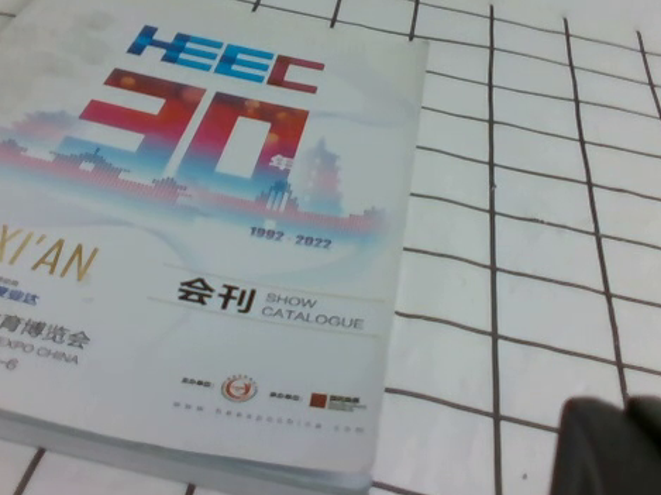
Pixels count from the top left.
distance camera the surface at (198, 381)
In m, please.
Approximately 0.278 m.
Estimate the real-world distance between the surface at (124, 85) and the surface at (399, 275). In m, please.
Approximately 0.164 m.
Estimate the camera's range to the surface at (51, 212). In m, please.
Approximately 0.327 m.
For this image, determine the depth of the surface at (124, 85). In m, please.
Approximately 0.403 m.
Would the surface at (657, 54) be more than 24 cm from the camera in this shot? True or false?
True.
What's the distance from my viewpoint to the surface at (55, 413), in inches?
Approximately 10.2 in.
